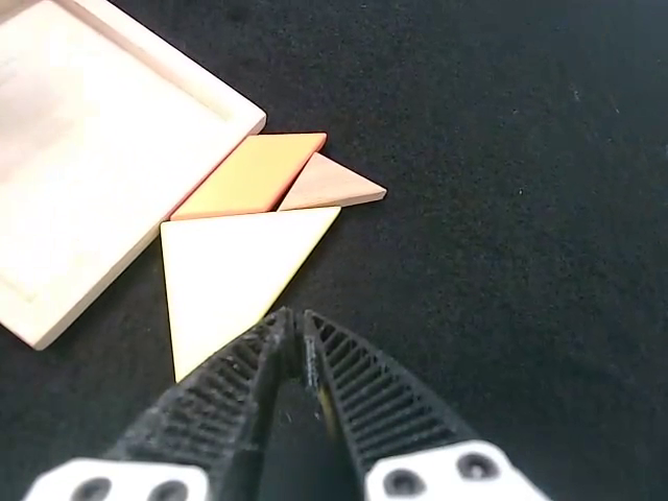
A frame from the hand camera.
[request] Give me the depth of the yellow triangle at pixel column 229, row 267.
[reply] 17.1 centimeters
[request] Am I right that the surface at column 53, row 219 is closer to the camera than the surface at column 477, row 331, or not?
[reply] yes
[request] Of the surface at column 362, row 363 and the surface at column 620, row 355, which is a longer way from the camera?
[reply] the surface at column 620, row 355
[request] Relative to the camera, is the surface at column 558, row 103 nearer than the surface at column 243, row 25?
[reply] no
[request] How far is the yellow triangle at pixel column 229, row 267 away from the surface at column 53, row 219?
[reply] 6.2 centimeters
